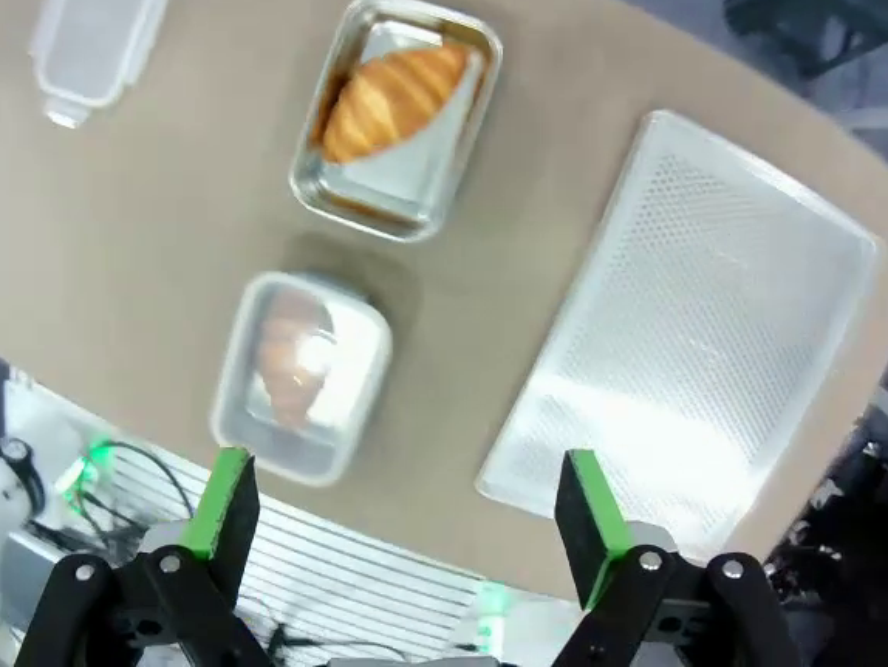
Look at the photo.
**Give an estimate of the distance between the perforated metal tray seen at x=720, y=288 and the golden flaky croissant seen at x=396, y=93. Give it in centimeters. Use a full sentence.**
Going straight from the perforated metal tray seen at x=720, y=288 to the golden flaky croissant seen at x=396, y=93 covers 34.4 centimeters.

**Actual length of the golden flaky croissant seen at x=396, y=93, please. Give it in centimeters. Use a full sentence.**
The estimated length of the golden flaky croissant seen at x=396, y=93 is 12.3 centimeters.

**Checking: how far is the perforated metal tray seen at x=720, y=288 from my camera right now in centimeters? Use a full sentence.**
The depth at the perforated metal tray seen at x=720, y=288 is 47.5 centimeters.

